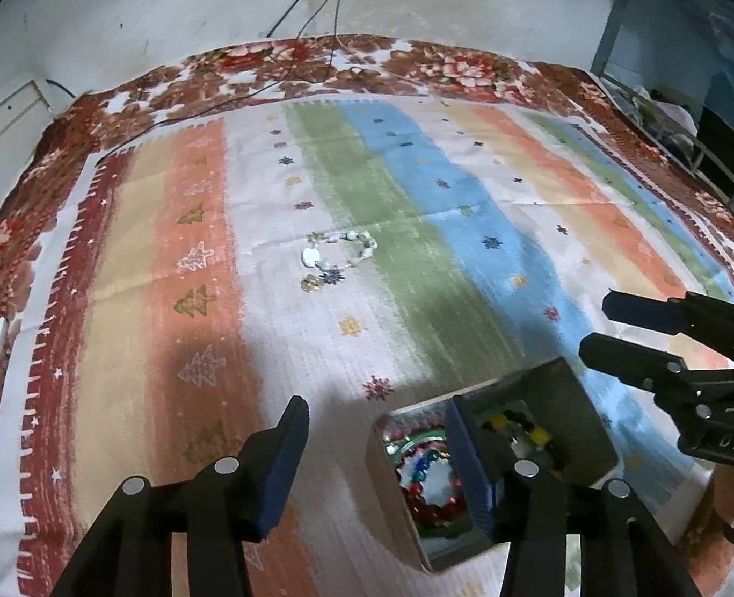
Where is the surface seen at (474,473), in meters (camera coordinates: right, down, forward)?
(0.029, 0.047, 0.077)

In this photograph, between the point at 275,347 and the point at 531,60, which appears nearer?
the point at 275,347

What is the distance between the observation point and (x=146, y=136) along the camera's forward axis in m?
0.50

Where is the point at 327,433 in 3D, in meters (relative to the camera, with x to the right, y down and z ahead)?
(-0.028, 0.096, 0.220)

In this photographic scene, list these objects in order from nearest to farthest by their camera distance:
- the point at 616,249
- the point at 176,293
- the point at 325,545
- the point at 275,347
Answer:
the point at 325,545, the point at 275,347, the point at 176,293, the point at 616,249

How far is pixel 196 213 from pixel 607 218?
2.081 ft

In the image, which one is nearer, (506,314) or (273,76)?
(506,314)

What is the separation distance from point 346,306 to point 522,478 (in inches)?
9.32

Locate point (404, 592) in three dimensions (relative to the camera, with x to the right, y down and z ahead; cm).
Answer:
(2.3, 19.1, 15.1)

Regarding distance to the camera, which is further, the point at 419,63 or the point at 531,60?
the point at 531,60

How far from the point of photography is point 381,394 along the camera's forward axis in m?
0.24

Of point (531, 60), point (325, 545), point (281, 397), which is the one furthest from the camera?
point (531, 60)

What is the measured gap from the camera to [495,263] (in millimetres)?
348

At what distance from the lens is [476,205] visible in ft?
1.34

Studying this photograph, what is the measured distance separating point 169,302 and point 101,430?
0.452ft

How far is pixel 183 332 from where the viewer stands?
25.9 centimetres

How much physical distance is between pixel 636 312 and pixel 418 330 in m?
0.18

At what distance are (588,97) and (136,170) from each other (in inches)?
54.11

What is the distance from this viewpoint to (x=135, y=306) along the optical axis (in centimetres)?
27.2

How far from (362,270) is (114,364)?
25.7 centimetres

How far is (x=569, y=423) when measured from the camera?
191 millimetres

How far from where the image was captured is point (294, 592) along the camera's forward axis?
0.14 metres

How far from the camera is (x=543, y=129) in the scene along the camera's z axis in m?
0.68
